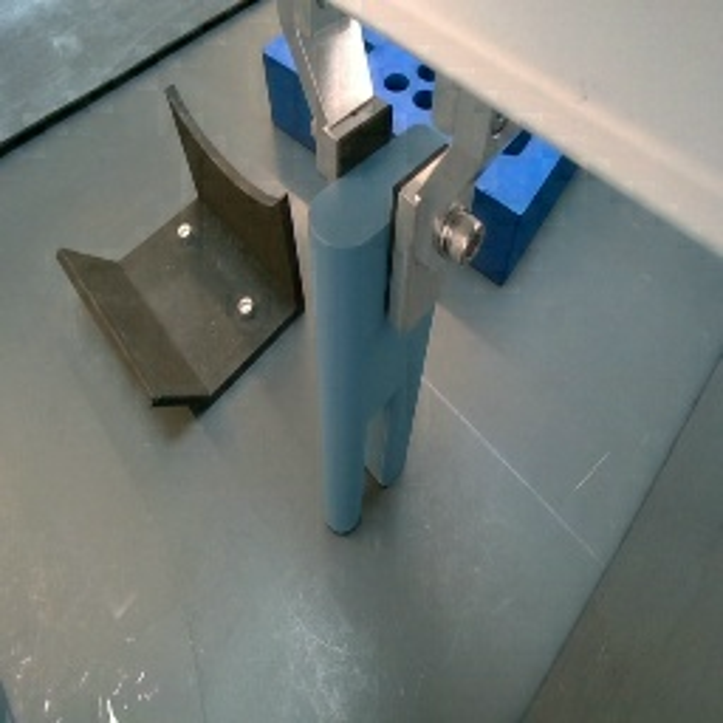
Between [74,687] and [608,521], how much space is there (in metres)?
0.28

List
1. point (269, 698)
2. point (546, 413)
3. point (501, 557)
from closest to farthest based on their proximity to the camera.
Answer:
point (269, 698), point (501, 557), point (546, 413)

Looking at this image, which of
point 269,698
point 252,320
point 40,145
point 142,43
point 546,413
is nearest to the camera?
point 269,698

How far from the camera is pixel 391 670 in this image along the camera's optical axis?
210 millimetres

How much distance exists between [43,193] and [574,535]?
1.413ft

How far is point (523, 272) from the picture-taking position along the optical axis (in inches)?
12.13

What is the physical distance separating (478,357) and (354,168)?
173 millimetres

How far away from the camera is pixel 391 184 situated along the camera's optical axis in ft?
0.42

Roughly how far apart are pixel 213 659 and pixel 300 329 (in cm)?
15.3

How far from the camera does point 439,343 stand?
0.937 ft

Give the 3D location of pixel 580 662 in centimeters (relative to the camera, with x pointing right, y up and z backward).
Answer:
(10.1, -10.0, -19.5)

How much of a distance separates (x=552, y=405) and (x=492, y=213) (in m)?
0.10

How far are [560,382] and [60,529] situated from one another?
29.7cm

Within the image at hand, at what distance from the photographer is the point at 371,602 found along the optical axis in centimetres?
22.2

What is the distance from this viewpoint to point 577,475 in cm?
24.6

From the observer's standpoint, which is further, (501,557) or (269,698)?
(501,557)

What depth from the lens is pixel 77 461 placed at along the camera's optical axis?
0.26m

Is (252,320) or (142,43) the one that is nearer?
(252,320)

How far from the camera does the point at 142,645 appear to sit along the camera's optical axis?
0.714 ft

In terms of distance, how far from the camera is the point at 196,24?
447mm

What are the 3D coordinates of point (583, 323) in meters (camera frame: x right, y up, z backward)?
(0.151, 0.020, -0.288)

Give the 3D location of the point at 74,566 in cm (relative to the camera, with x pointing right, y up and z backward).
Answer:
(-14.9, -8.1, -23.5)
